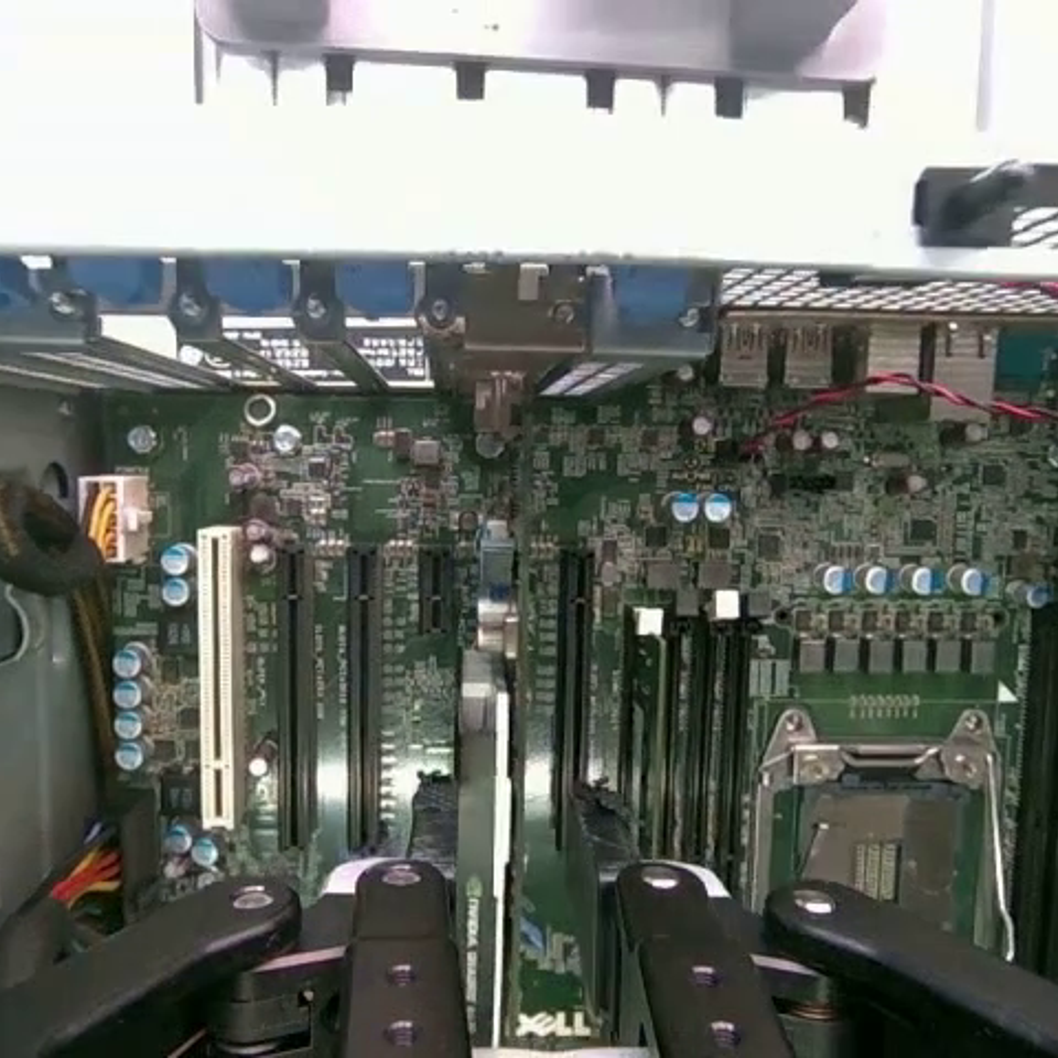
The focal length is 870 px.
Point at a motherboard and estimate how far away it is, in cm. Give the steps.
Location: (719, 611)
Endpoints: (120, 741), (1030, 651)
Apparent span = √((1030 - 120)² + (741 - 651)²) = 914 px
Physical span ≈ 27.3 cm
Depth = focal length · physical span / apparent span = 870 · 27.3 / 914 = 26.0 cm
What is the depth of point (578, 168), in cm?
10.0
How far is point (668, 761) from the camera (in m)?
0.258
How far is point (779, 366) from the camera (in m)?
0.242
